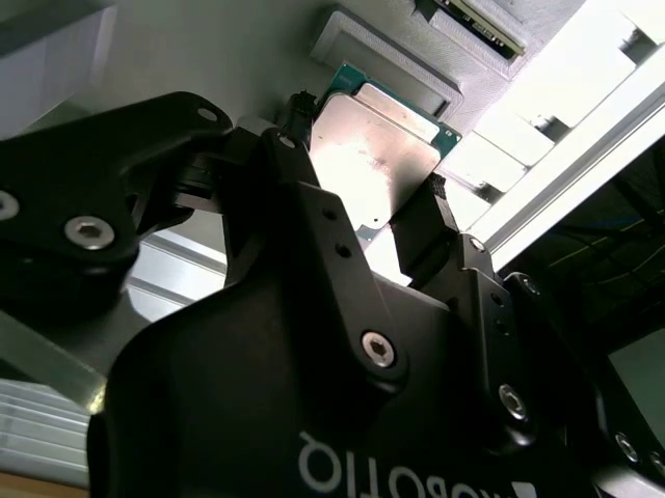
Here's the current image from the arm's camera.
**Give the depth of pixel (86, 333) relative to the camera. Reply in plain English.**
Maybe 6.3 cm.

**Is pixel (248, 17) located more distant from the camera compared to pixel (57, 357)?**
Yes

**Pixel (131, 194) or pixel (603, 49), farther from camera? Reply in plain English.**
Pixel (603, 49) is further.

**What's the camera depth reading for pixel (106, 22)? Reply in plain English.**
It's 14.7 cm away.

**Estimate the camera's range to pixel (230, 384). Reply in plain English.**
6.1 cm.

